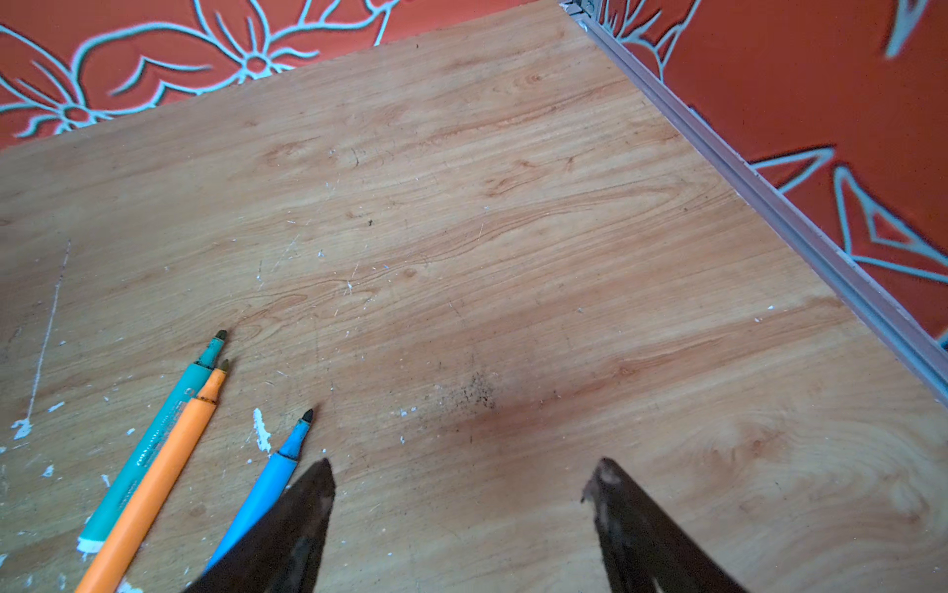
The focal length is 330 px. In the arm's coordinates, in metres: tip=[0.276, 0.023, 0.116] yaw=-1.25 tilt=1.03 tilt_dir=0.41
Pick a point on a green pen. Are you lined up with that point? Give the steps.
Green pen: pixel (100, 524)
Where the gripper would land if lowered straight down: (486, 492)
Offset right in the picture ≈ -0.210 m
Offset up in the picture ≈ -0.013 m
Picture right, in the arm's axes = (cos(yaw), sin(yaw)) = (cos(-1.25), sin(-1.25)) = (0.315, -0.949)
Picture up, in the arm's axes = (-sin(yaw), cos(yaw)) = (0.949, 0.315)
Move = offset right × picture right + offset up × picture up = -0.210 × (0.315, -0.949) + (-0.013) × (0.949, 0.315) = (-0.078, 0.195) m
Target = tip + move = (0.276, 0.023) + (-0.078, 0.195) = (0.198, 0.218) m
Length of the move = √((-0.078)² + 0.195²) = 0.210 m
Lined up (within 0.02 m)? 0.210 ≥ 0.02, so no
